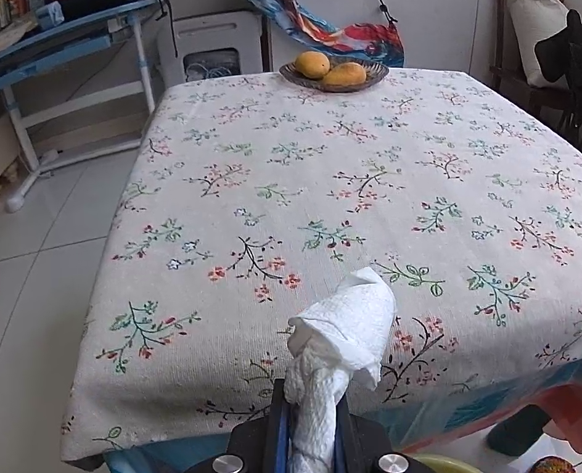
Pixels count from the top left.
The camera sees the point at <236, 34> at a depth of 45.8 inches.
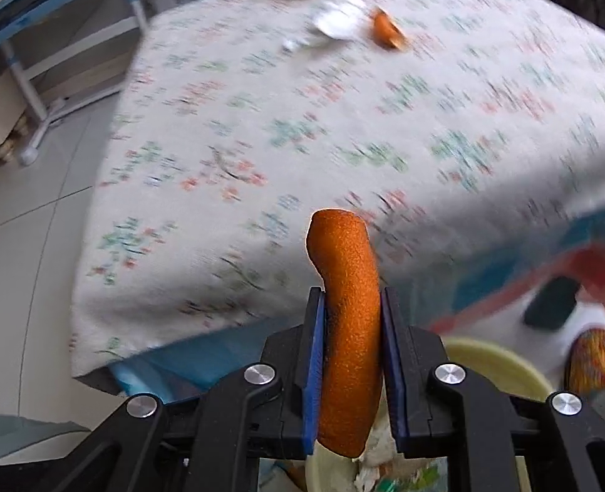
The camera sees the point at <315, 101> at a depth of 10.2 inches.
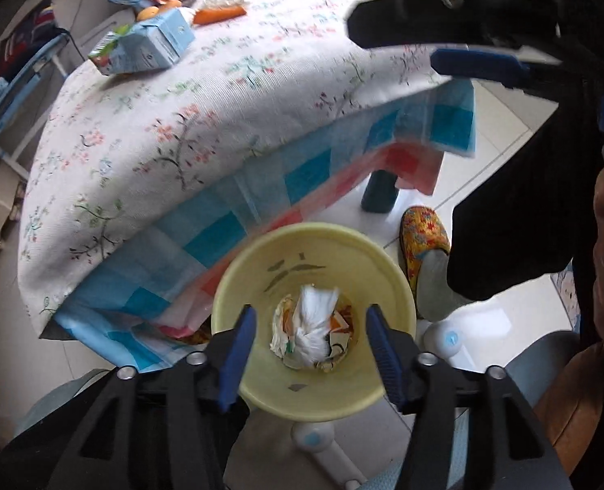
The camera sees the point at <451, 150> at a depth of 10.7 inches.
